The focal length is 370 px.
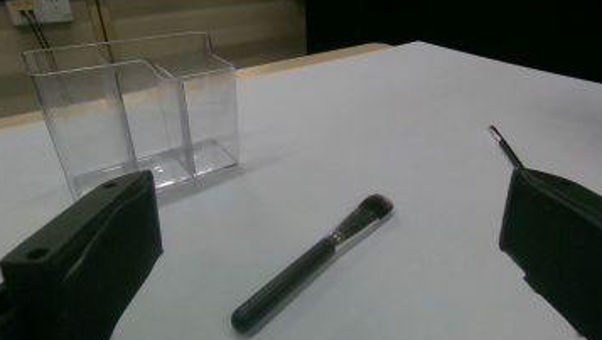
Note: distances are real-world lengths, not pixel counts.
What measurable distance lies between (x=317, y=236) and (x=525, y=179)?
0.173 meters

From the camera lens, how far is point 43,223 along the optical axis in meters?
0.241

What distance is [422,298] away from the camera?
0.202 metres

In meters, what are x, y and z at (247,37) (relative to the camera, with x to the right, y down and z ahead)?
(-0.256, -0.628, 1.704)

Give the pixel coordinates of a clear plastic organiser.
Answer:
(132,113)

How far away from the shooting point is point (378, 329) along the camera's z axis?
18.6 centimetres

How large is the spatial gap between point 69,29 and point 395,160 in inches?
52.74

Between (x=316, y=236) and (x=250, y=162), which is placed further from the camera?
(x=250, y=162)

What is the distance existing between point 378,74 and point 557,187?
0.486 m

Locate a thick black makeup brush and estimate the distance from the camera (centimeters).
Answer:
(312, 261), 21.1 centimeters

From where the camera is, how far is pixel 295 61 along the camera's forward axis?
65.0 cm

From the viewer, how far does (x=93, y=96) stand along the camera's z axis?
216 millimetres

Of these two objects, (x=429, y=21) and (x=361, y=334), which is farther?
(x=429, y=21)

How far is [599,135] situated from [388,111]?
214 mm

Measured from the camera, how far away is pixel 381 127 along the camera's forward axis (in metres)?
0.384

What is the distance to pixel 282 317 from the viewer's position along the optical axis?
189mm

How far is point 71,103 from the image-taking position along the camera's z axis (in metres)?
0.212

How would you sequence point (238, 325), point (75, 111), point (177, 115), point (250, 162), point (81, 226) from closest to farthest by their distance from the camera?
point (81, 226), point (238, 325), point (75, 111), point (177, 115), point (250, 162)

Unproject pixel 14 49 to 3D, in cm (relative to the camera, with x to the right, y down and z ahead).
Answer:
(-92.3, -38.8, 113.1)
